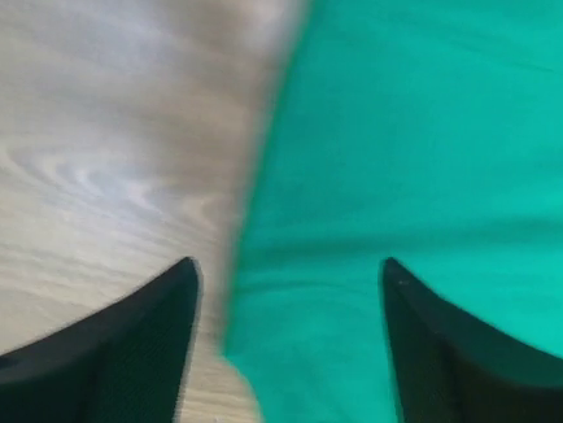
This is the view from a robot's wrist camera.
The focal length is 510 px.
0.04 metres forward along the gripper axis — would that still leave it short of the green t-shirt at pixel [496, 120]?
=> Yes
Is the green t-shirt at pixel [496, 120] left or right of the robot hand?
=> With the gripper as reference, the green t-shirt at pixel [496, 120] sits to the right.
